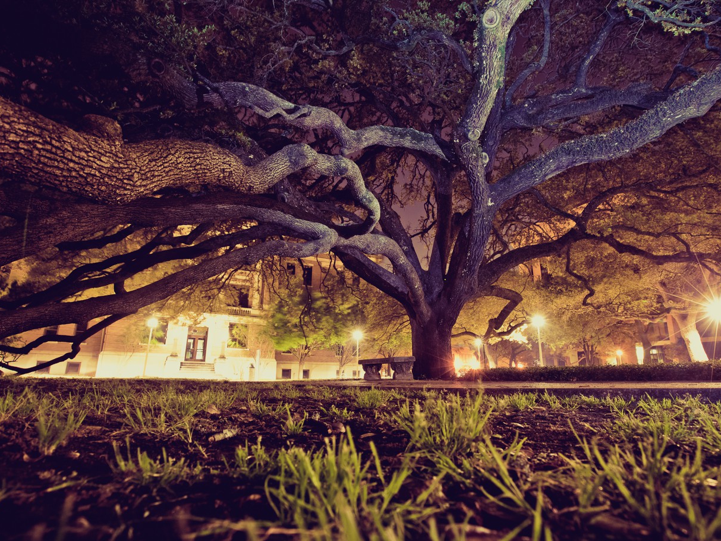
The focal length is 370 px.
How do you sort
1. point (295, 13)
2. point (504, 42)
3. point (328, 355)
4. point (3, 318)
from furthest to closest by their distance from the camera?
point (328, 355) > point (295, 13) > point (504, 42) > point (3, 318)

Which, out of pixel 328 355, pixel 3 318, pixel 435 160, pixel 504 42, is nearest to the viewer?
pixel 3 318

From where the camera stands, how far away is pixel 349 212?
415 inches

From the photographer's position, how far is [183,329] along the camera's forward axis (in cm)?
3595

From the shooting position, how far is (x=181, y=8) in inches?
300

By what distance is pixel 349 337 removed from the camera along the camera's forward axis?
33.9 m

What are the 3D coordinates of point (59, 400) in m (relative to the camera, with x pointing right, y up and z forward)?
(-3.51, -1.52, 4.49)

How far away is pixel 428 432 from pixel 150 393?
4739mm

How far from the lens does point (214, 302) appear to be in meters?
14.5

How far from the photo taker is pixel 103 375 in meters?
31.8

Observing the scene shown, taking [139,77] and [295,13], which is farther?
[295,13]

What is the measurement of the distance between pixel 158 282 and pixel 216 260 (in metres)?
1.06

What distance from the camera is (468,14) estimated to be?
9558 millimetres

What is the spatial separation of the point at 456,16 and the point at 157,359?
35.9 m

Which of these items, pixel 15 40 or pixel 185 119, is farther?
pixel 185 119

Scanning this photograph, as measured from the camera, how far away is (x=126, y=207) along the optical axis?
5.79 metres

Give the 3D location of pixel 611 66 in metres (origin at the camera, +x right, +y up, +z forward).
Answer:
(7.11, 5.76, 10.34)

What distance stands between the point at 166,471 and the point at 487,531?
1.42 meters

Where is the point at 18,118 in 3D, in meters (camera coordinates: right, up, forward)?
(-3.28, 1.46, 3.70)

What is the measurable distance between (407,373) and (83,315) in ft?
32.5

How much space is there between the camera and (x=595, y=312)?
23253 millimetres

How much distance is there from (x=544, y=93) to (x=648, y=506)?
12.3 meters

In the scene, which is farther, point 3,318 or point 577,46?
point 577,46
